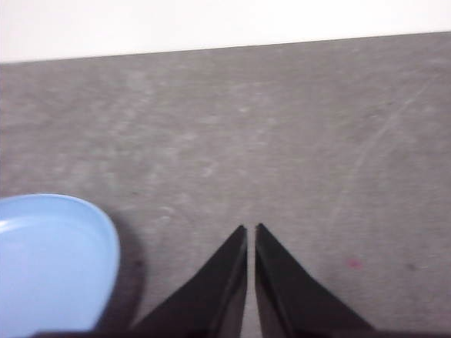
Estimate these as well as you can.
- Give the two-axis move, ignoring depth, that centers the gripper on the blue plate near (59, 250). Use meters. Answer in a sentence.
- Lining up the fingers on the blue plate means moving them 0.148 m to the left and 0.097 m down.
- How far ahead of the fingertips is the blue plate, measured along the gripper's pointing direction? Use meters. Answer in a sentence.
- Moving straight along its axis, the tool tip reaches the level of the blue plate after 0.122 m.
